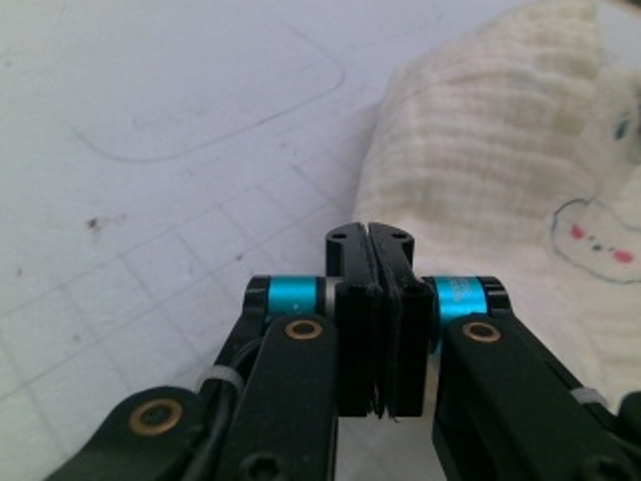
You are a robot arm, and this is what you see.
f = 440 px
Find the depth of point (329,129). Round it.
8 in
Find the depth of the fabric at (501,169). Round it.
7 in
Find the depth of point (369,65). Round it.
10 in
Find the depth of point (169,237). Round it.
6 in
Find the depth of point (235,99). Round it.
8 in
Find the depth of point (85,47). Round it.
9 in
